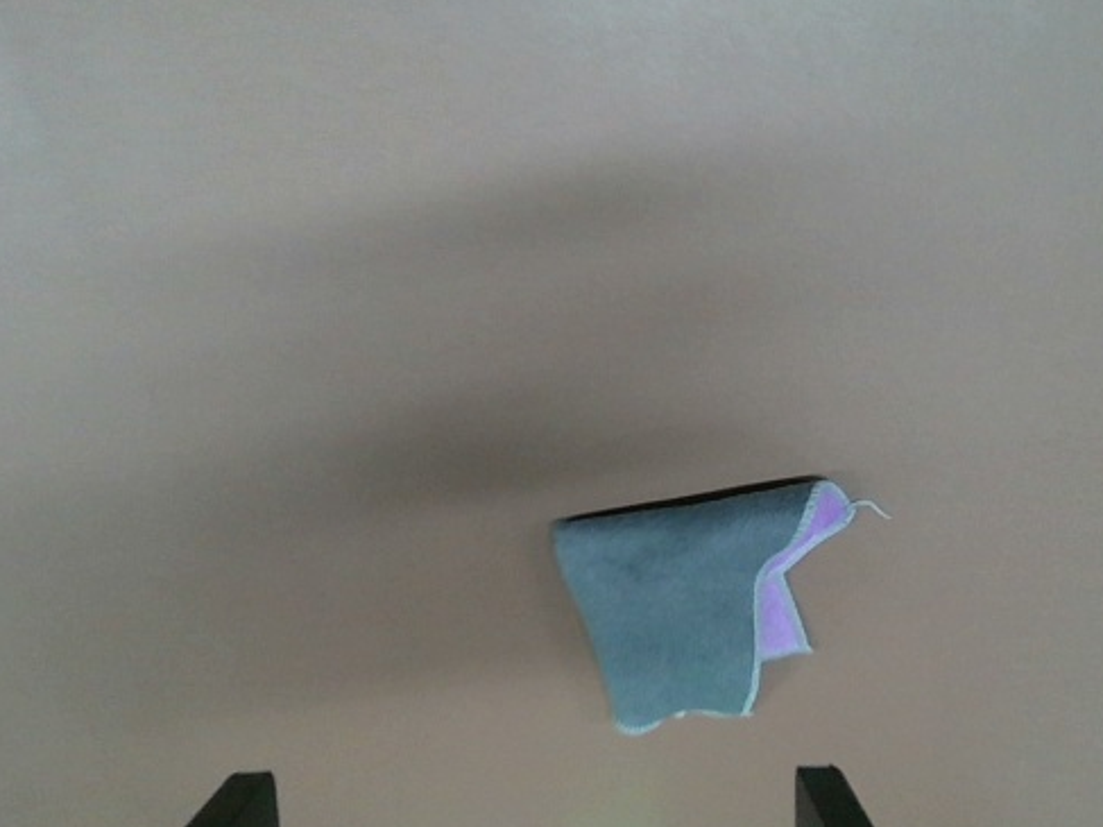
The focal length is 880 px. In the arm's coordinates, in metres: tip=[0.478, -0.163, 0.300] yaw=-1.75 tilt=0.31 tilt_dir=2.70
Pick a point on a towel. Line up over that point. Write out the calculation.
Towel: at (680, 603)
Spot straight below the gripper: (622, 327)
Offset right in the image ≈ 0.033 m
Offset up in the image ≈ -0.150 m
Image right, in the arm's axes = (cos(yaw), sin(yaw)) = (cos(-1.75), sin(-1.75)) = (-0.178, -0.984)
Image up, in the arm's axes = (-sin(yaw), cos(yaw)) = (0.984, -0.178)
Move = offset right × image right + offset up × image up = 0.033 × (-0.178, -0.984) + (-0.150) × (0.984, -0.178) = (-0.153, -0.006) m
Goal = tip + move = (0.478, -0.163) + (-0.153, -0.006) = (0.325, -0.169) m
Distance to move = √((-0.153)² + (-0.006)²) = 0.153 m
Lined up before the move (within 0.02 m)? 0.153 ≥ 0.02, so no
